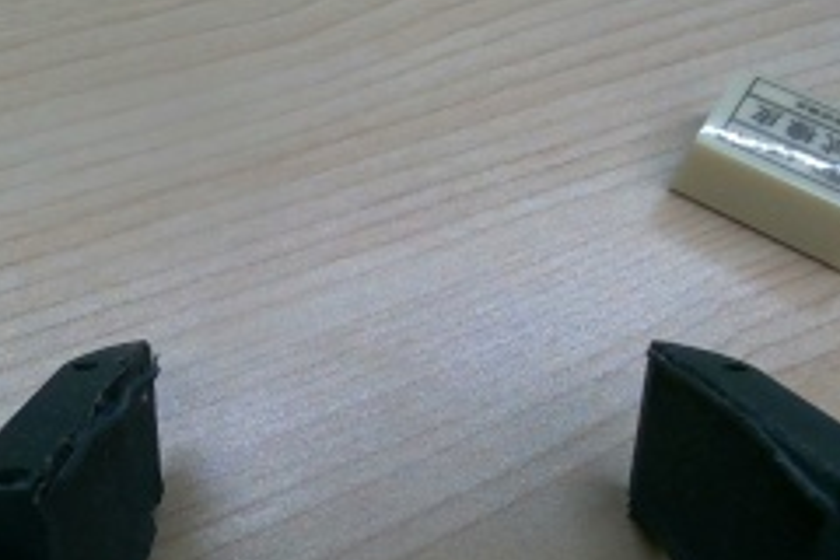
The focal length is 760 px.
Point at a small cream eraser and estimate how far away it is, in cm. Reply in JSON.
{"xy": [799, 166], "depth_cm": 11.9}
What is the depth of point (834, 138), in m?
0.121
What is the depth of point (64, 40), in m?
0.154
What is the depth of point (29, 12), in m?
0.158
